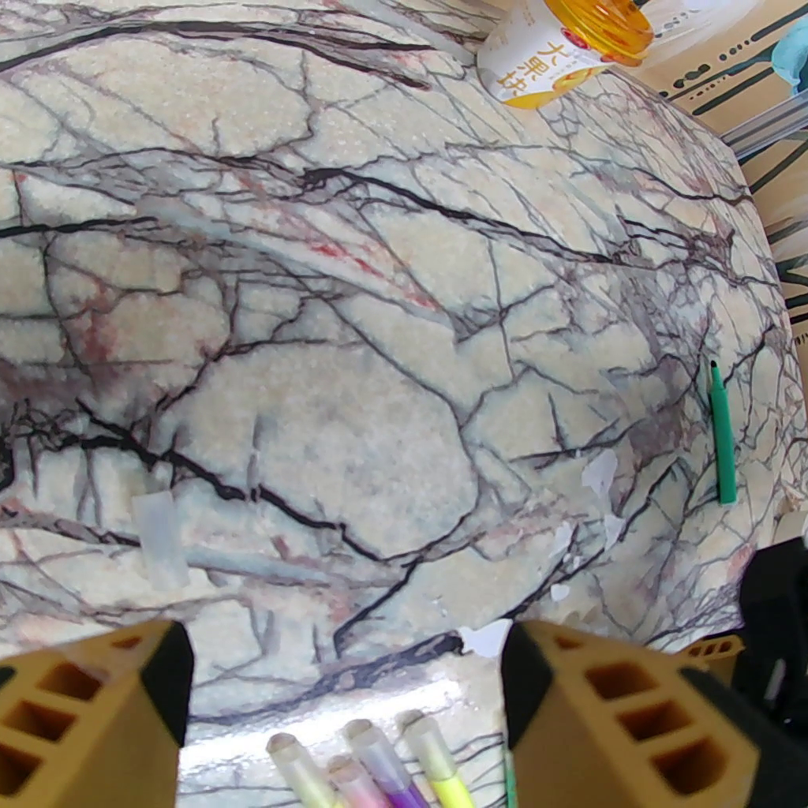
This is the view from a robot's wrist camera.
Query: Tap the dark green pen at pixel <720, 399> on its side farthest from the pen cap at pixel <365, 738>. Does it scoot right or left as the camera sees it? Return JSON.
Result: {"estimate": "left"}
Query: A tool is carried from the pen cap at pixel <365, 738> straight over to the dark green pen at pixel <720, 399>. Does it head left or right in the picture? Return JSON.
Result: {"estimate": "right"}
Query: Cutting a taut straight cable from the camera to each object, which object, the dark green pen at pixel <720, 399> or the pen cap at pixel <365, 738>, gets the longer cable? Return JSON.
Result: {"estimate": "the dark green pen"}
Query: Would the dark green pen at pixel <720, 399> lead if the dark green pen at pixel <720, 399> and the pen cap at pixel <365, 738> got reeled in toward the camera together? Return JSON.
Result: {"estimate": "no"}
